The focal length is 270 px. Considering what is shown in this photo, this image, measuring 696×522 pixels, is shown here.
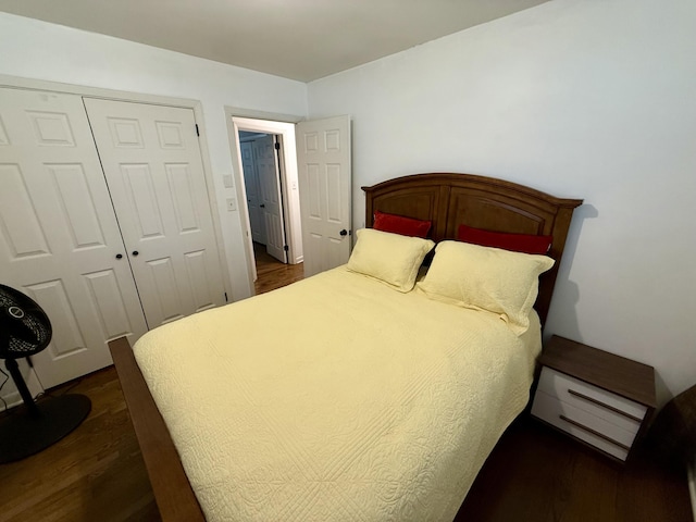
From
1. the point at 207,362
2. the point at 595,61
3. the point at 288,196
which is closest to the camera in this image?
the point at 207,362

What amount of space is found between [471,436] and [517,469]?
0.78m

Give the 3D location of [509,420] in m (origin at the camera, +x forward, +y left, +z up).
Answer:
(1.29, -0.77, -0.76)

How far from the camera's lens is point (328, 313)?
5.03 ft

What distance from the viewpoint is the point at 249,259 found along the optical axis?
2.98 metres

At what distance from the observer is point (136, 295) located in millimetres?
2227

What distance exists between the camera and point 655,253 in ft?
4.52

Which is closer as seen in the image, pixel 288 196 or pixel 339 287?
pixel 339 287

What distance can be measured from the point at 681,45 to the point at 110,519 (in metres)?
3.31

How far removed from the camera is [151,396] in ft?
3.67

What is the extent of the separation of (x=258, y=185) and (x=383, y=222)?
3.01m

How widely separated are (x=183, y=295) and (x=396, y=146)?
230 centimetres

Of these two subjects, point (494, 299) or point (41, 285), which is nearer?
point (494, 299)

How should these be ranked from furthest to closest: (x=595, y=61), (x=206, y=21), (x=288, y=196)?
(x=288, y=196), (x=206, y=21), (x=595, y=61)

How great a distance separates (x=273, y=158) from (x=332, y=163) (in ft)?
5.48

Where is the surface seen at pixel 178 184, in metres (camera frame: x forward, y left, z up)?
(2.26, 1.40, 0.64)

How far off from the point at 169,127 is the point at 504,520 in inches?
125

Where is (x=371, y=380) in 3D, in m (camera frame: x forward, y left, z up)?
(1.05, -0.09, -0.46)

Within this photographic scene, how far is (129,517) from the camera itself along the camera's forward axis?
4.09 feet

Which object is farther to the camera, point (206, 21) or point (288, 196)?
point (288, 196)

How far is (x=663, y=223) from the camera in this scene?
1336 mm

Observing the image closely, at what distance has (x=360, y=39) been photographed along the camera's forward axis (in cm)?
187

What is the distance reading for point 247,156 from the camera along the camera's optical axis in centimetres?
457
